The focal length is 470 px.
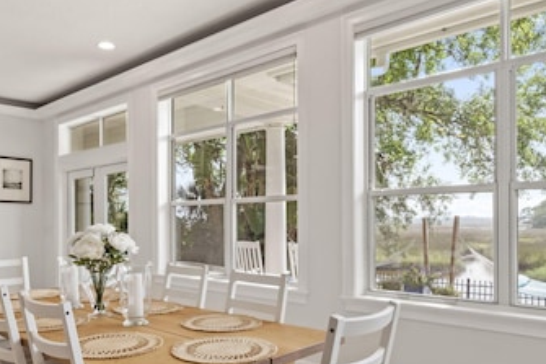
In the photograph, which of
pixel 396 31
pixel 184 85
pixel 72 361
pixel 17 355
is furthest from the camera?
pixel 184 85

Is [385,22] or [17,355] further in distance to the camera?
[385,22]

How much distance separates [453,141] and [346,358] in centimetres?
164

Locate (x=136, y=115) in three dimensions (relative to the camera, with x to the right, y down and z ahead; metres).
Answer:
(-1.51, -0.72, 5.09)

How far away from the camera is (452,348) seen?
2924 mm

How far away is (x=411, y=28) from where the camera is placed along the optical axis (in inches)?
134

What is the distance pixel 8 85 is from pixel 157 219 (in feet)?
9.12

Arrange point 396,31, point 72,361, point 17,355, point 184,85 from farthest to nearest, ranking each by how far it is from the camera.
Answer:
point 184,85
point 396,31
point 17,355
point 72,361

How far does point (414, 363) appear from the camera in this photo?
3.06m

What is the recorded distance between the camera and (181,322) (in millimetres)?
2298

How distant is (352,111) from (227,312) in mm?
1698

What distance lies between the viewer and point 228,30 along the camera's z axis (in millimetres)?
4044

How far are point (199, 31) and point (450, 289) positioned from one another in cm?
300

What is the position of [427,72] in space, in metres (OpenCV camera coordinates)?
(1.00, -0.70, 3.33)

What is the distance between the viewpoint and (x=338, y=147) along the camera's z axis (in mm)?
3498

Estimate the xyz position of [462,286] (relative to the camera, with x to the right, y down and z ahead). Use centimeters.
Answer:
(117, 67, 307)

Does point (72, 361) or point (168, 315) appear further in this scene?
point (168, 315)

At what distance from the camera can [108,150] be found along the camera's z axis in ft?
18.4

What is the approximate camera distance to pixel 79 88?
5911 mm

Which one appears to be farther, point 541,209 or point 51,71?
point 51,71

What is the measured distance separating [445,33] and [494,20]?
28cm

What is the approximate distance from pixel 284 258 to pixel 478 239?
149cm

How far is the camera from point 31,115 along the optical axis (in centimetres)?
645
